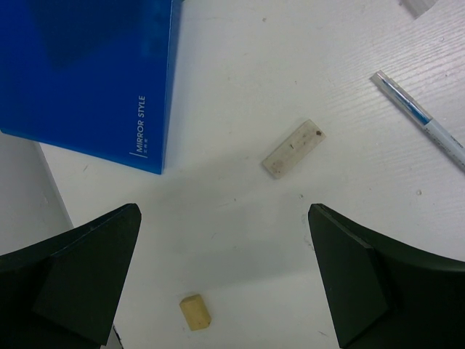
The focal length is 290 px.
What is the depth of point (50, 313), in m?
0.079
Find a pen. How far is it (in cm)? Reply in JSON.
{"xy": [401, 98], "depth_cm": 21.5}
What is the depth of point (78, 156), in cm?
31.2
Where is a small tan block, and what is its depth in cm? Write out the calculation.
Location: (197, 316)
Opposite edges: (188, 296), (203, 329)
Span in the image = sqrt((203 - 188)^2 + (329 - 296)^2) = 36 px
Physical span: about 3.6 cm
Distance = focal length * physical span / span in the image = 290 * 3.6 / 36 = 29.0 cm
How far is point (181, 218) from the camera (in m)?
0.289
